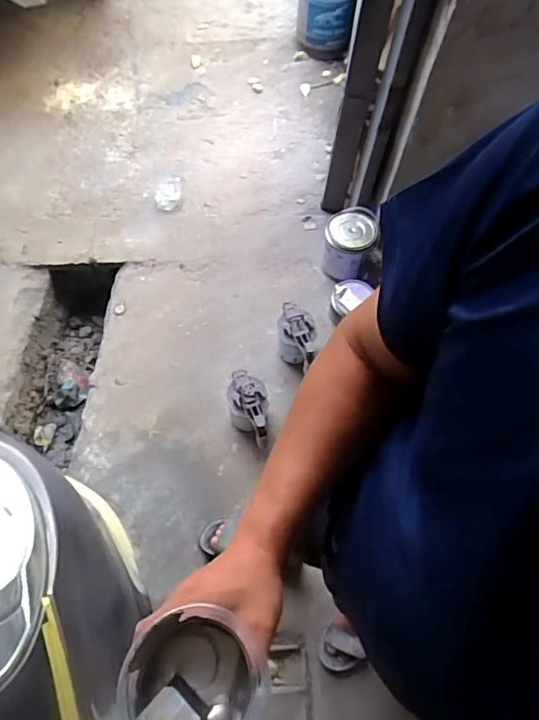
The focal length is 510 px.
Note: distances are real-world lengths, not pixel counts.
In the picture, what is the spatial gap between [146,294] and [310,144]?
3.540 feet

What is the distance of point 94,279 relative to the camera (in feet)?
5.66

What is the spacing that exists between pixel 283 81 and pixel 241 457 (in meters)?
1.88

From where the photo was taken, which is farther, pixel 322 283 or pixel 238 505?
pixel 322 283

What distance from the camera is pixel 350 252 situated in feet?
5.11

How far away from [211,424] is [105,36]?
2.01 m

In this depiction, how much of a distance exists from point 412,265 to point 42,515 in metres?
0.56

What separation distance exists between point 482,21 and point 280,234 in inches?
33.97

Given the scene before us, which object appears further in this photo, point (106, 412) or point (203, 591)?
point (106, 412)

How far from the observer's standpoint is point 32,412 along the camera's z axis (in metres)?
1.58

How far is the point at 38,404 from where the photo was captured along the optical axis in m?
1.61

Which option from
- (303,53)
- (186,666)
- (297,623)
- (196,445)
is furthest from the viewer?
(303,53)

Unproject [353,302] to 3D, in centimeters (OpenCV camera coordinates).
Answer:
(25.4, -17.3, 154.2)

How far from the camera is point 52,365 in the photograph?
1.68m

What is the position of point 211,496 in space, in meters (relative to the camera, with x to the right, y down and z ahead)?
(-0.151, 0.356, 1.333)

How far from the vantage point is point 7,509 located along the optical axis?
66.1 cm

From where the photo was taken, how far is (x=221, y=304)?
62.95 inches

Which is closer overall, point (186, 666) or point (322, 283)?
point (186, 666)

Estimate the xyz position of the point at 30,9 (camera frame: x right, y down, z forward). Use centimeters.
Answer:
(-92.2, -134.8, 196.6)

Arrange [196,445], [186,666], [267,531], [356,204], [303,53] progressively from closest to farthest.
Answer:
[186,666]
[267,531]
[196,445]
[356,204]
[303,53]

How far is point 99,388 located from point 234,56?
185.9 centimetres

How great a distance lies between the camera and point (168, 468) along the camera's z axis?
1.37 metres

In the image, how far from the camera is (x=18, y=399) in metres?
1.51
